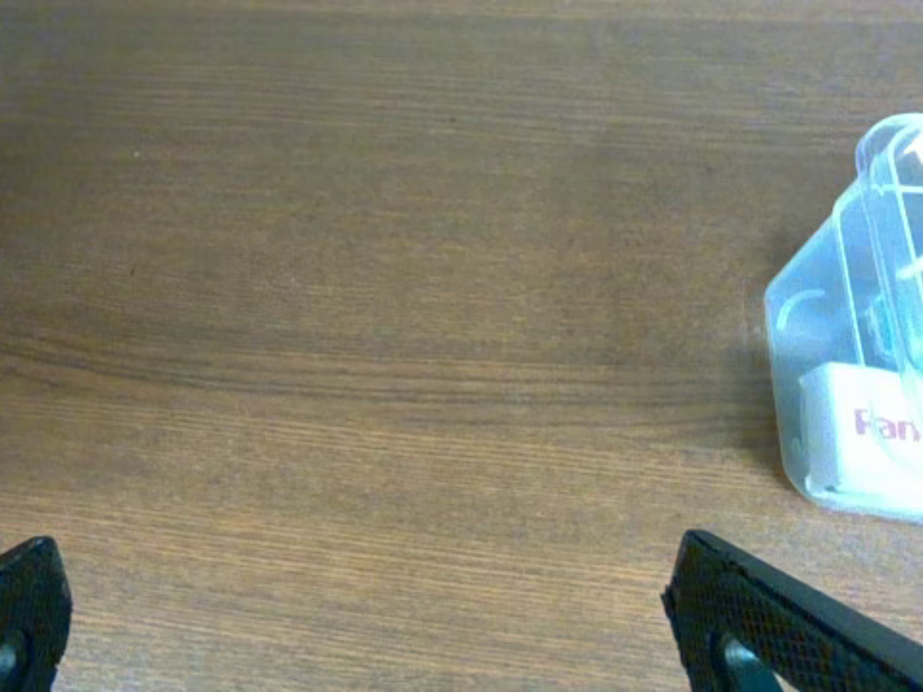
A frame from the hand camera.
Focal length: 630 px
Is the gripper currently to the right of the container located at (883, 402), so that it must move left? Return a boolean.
false
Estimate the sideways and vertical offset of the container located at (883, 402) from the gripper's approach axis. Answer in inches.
Right by 8.1 inches, down by 2.3 inches.
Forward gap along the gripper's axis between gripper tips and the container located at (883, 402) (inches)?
Roughly 5.7 inches.
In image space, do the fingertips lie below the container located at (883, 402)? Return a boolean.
True.
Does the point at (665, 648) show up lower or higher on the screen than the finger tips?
Lower.
